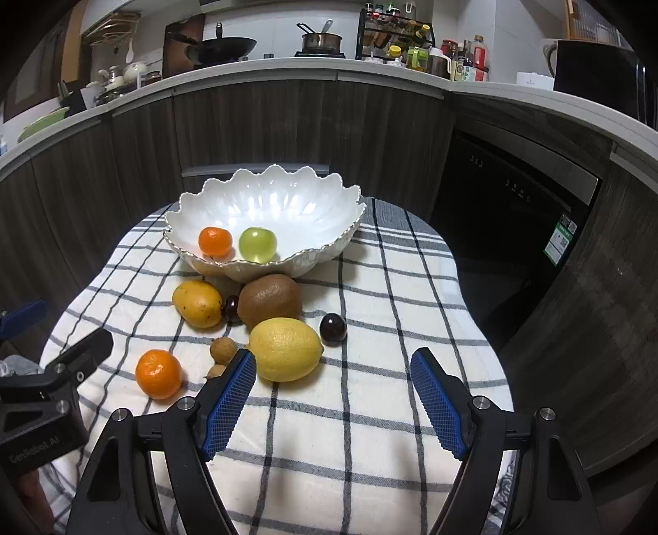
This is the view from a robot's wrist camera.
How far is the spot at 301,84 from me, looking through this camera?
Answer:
61.2 cm.
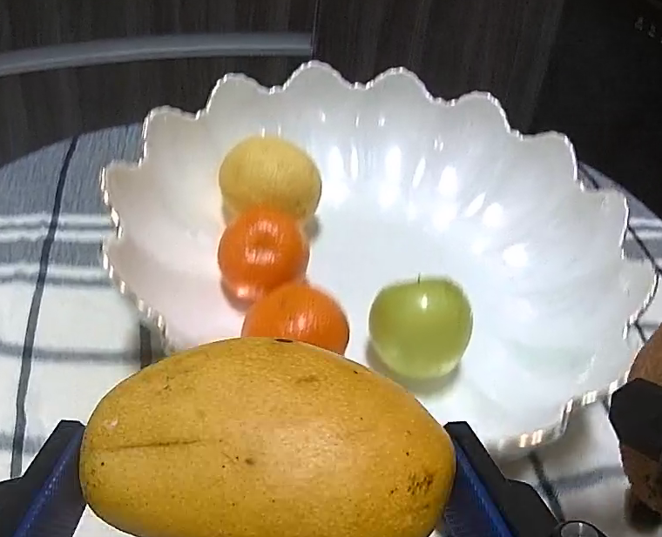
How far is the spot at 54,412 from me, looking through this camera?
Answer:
21.6 cm.
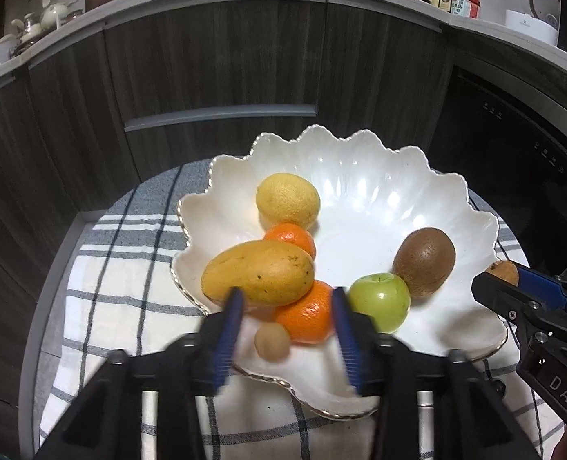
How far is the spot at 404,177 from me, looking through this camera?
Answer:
26.0 cm.
